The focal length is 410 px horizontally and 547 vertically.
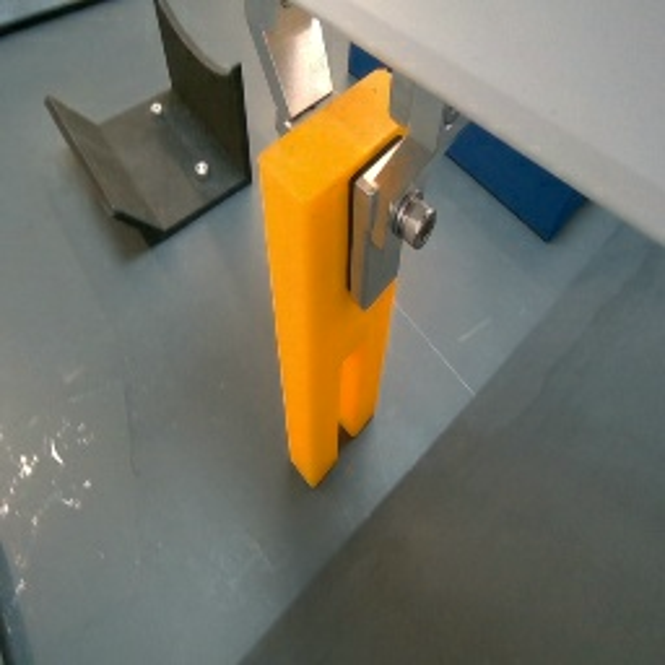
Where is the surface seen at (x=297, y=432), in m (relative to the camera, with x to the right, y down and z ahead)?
(-0.014, 0.038, 0.203)

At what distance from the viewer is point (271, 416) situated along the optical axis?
241 millimetres

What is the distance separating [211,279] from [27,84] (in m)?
0.26

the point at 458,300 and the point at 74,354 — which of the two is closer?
the point at 74,354

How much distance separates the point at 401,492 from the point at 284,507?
2.46 inches

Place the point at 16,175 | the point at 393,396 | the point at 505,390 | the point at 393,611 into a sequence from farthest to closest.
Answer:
the point at 16,175 > the point at 393,396 > the point at 505,390 > the point at 393,611

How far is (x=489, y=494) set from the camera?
179mm

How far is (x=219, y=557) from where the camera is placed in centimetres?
20.6

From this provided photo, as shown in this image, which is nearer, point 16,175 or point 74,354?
point 74,354

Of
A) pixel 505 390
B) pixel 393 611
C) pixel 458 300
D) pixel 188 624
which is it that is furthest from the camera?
pixel 458 300

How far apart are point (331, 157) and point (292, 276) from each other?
3.2 centimetres

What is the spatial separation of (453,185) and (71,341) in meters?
0.30

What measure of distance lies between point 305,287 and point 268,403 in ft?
0.40

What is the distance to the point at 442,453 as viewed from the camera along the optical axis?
0.709ft

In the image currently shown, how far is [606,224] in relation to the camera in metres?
0.32

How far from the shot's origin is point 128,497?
21.7 centimetres

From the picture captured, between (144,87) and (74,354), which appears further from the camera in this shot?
(144,87)

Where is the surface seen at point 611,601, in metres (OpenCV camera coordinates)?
(0.087, 0.061, 0.122)

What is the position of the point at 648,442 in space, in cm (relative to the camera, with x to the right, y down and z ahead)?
(12.5, 3.2, 15.6)

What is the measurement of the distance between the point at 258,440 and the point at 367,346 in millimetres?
84

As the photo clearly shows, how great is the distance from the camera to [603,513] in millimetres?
144

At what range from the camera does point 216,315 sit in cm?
27.0

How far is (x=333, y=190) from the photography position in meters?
0.12
